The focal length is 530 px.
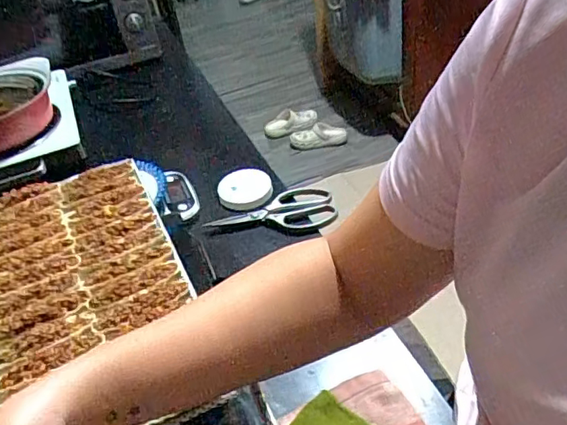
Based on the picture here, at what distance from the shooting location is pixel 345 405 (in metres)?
0.581

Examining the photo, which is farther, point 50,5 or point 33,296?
point 50,5

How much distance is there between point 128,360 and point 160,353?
0.020 meters

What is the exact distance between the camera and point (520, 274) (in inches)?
10.09

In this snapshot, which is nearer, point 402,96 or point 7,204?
point 7,204

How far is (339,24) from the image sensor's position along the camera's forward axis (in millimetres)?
2338

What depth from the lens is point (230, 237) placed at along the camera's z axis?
0.827 meters

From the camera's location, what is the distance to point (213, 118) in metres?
1.515

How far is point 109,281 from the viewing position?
1.938 ft

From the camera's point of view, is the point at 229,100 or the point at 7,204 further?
the point at 229,100

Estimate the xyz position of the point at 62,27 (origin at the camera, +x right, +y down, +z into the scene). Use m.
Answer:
(-0.590, -0.494, 1.413)

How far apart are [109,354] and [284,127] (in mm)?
2340

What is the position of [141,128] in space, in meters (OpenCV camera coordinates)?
(-0.386, -0.227, 1.434)

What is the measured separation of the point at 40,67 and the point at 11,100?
0.310 feet

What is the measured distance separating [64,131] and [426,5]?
1.459 m

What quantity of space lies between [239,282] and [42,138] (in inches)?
32.21

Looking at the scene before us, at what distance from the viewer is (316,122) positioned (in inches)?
100.59

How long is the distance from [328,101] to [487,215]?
8.158 ft

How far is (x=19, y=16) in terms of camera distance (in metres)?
1.318

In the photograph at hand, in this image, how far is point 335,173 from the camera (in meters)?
2.300

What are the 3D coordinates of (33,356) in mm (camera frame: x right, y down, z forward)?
(-247, 142, 521)

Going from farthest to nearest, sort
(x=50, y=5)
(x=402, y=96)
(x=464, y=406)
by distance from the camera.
(x=402, y=96), (x=50, y=5), (x=464, y=406)

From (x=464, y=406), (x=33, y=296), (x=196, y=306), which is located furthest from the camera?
(x=33, y=296)
